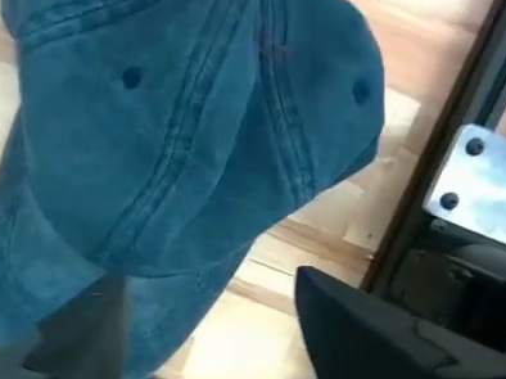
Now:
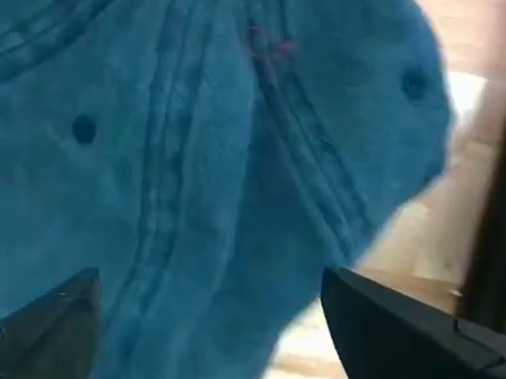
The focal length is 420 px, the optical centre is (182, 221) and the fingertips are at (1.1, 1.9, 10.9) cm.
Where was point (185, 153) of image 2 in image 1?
[204, 105]
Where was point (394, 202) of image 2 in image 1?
[335, 170]
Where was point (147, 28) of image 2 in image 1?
[196, 16]
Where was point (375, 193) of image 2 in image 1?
[322, 160]
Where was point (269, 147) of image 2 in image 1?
[257, 113]
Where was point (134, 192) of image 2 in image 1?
[162, 126]
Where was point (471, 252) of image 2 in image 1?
[387, 230]
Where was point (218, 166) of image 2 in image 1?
[224, 118]
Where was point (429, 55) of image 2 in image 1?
[375, 74]
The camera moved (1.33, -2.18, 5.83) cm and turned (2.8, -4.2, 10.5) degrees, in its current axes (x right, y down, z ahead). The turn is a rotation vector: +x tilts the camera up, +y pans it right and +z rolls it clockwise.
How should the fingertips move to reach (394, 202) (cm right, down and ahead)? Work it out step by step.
Same point in image 1: (335, 170)
Lens distortion: small
Without the rotation = (335, 170) rotated by (-2.8, 4.2, -10.5) degrees = (359, 159)
Parallax in y = 159 - 202 = -43 px
Pixels from centre = 159 - 221 = -62 px
Depth = (focal length × move down - pixels from centre × move ahead) / parallax = (420 × (-2.18) - (-62) × 5.83) / (-43) = (-915.6 - (-361.46)) / (-43) = -554.14 / (-43) = 12.9 cm
Right of the camera = (x - centre x) × depth / focal length = (394 - 182) × 12.9 / 420 = 6.5 cm
Down from the camera = (y - centre y) × depth / focal length = (202 - 221) × 12.9 / 420 = -0.6 cm
Offset = (right, down, depth) - fingertips = (6.5, -0.6, 12.9) - (1.1, 1.9, 10.9) = (5.4, -2.5, 2.0) cm
Between the fingers? no
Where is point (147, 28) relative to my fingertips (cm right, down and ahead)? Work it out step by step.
Same point in image 1: (196, 16)
Lens distortion: small
Without the rotation = (196, 16) rotated by (-2.8, 4.2, -10.5) degrees = (191, 38)
Parallax in x = 191 - 147 = 44 px
Pixels from centre = 191 - 182 = 9 px
Depth = (focal length × move right - pixels from centre × move ahead) / parallax = (420 × 1.33 - 9 × 5.83) / 44 = (558.6 - 52.47) / 44 = 506.13 / 44 = 11.5 cm
Right of the camera = (x - centre x) × depth / focal length = (147 - 182) × 11.5 / 420 = -1.0 cm
Down from the camera = (y - centre y) × depth / focal length = (28 - 221) × 11.5 / 420 = -5.3 cm
Offset = (right, down, depth) - fingertips = (-1.0, -5.3, 11.5) - (1.1, 1.9, 10.9) = (-2.1, -7.2, 0.6) cm
Between the fingers? no
